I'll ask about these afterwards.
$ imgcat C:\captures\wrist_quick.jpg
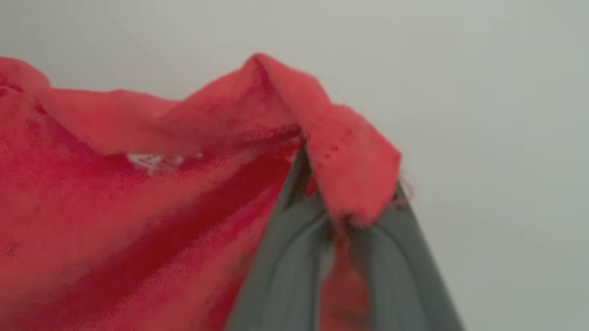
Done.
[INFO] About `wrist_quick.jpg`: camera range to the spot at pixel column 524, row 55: 29 cm
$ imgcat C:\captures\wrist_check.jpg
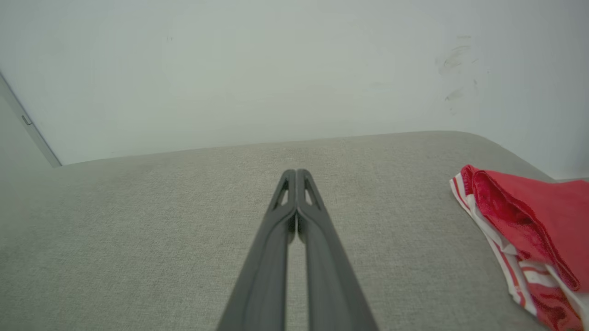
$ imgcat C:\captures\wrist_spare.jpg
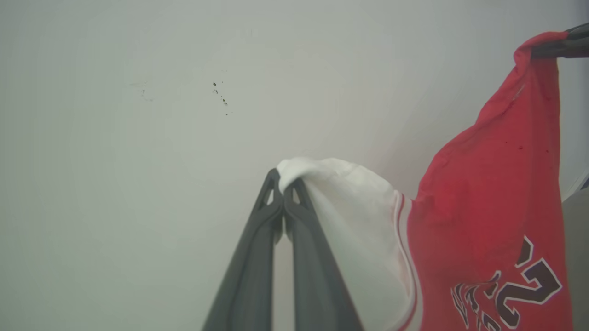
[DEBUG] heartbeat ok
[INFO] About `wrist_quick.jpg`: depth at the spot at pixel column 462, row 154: 32 cm
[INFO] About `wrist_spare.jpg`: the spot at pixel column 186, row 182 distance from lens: 34 cm
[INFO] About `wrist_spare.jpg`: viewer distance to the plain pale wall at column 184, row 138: 34 cm
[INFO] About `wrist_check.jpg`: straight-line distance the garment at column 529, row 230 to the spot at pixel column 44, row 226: 59 cm
